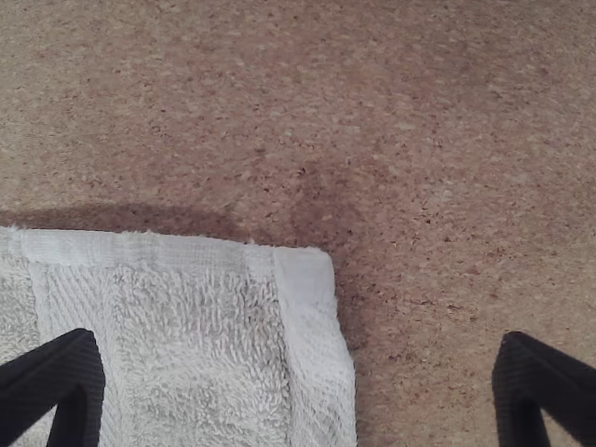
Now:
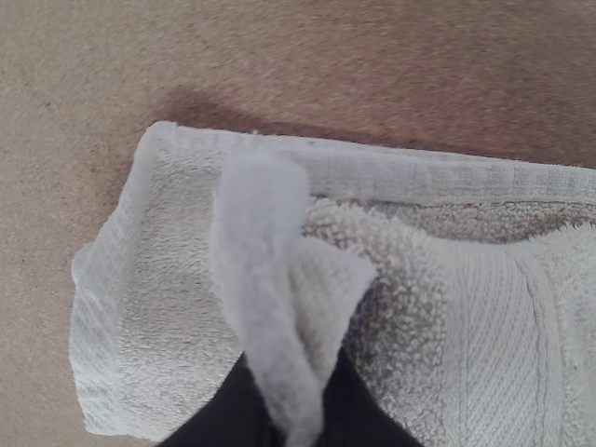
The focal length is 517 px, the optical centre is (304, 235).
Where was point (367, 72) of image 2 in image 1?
out of view
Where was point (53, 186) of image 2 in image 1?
out of view
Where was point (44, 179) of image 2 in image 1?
out of view
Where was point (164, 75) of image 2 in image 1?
out of view
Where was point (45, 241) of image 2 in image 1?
out of view
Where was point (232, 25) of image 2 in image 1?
out of view
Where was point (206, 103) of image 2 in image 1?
out of view
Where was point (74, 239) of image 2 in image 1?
out of view
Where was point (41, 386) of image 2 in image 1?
out of view
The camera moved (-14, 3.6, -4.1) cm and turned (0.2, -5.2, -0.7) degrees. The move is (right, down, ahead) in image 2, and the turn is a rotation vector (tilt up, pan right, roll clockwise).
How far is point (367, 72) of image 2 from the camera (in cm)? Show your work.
In image 1: out of view, so can't triangulate
Estimated depth: about 17.2 cm
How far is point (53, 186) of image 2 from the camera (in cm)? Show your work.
In image 1: out of view, so can't triangulate
Estimated depth: about 19.7 cm
